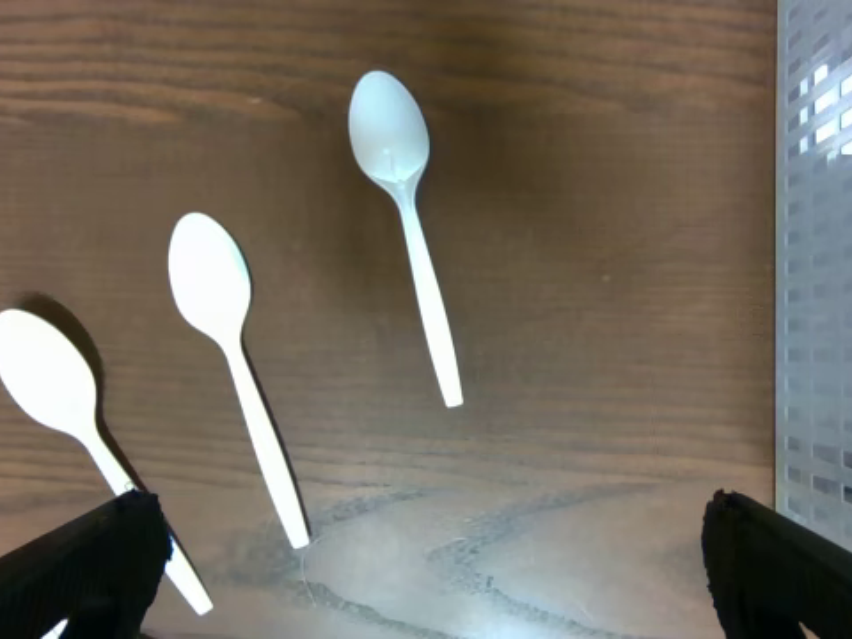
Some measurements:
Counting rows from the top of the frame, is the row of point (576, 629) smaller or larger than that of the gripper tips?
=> The row number is larger for point (576, 629).
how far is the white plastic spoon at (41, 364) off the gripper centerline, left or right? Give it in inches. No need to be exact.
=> 7 inches left, roughly.
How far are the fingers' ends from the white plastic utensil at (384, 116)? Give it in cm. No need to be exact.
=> roughly 23 centimetres
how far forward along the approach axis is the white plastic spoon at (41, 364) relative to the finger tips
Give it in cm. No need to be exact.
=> The white plastic spoon at (41, 364) is 16 centimetres ahead.
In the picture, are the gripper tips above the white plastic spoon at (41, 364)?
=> No.
